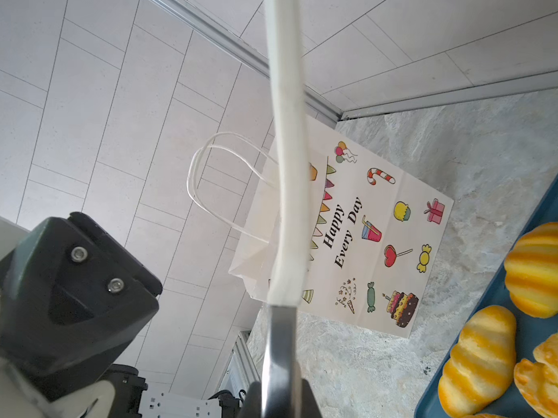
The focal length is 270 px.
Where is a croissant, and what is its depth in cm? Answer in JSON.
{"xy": [477, 375], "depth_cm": 29.2}
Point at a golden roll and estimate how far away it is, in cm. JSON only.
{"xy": [552, 268], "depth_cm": 25.8}
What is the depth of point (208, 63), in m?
0.69
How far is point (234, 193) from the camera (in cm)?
81.5
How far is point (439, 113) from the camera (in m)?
0.48
